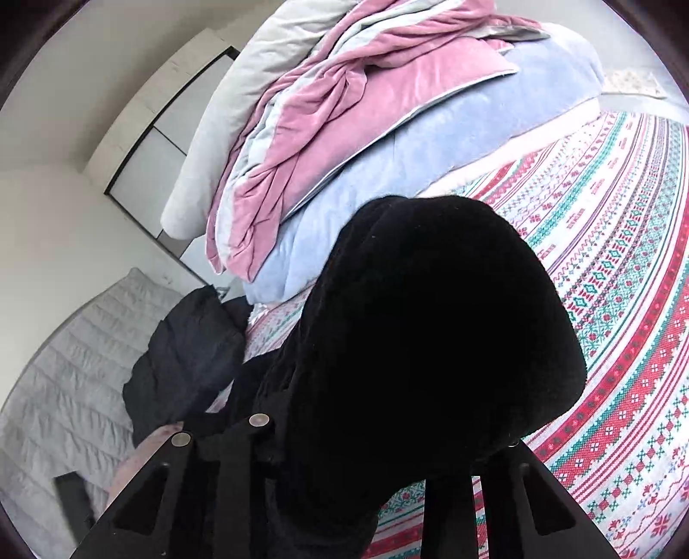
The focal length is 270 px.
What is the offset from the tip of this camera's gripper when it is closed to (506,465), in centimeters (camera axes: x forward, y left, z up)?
(-7.3, -4.7, -1.2)

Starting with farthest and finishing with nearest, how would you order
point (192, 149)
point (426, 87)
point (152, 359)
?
point (152, 359)
point (192, 149)
point (426, 87)

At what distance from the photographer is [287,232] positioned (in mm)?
505

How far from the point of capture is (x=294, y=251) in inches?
20.21

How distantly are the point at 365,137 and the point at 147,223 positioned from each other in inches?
83.01

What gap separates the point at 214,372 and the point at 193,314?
19.8 cm

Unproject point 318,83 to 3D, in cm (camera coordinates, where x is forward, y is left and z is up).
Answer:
(29.4, 4.0, 32.1)

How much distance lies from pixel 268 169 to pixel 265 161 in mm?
14

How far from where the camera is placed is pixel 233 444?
6.8 centimetres

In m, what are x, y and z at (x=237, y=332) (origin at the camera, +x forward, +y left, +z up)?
(0.581, 0.249, -0.077)

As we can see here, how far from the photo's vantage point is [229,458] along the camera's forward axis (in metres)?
0.06

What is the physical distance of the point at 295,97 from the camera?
1.025ft

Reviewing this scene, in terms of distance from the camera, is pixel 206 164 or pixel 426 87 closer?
pixel 426 87

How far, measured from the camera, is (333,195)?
45.0 centimetres

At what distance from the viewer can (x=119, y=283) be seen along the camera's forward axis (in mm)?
1104

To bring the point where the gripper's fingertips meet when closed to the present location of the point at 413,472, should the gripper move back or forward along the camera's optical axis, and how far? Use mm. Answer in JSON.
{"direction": "back", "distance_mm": 61}

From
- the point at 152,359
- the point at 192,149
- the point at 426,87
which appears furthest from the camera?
the point at 152,359

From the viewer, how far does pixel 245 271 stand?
511mm

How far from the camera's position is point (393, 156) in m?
0.38

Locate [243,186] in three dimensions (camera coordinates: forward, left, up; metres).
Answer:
(0.415, 0.180, 0.200)

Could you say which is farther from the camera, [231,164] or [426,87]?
[231,164]

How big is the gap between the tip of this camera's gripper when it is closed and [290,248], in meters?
0.42

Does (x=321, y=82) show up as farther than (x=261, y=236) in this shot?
No

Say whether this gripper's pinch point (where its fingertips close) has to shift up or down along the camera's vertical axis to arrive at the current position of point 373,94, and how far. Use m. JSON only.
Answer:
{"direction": "up", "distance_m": 0.344}

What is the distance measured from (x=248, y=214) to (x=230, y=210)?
4.9cm

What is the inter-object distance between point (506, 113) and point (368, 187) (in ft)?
0.89

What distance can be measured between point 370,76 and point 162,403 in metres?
0.81
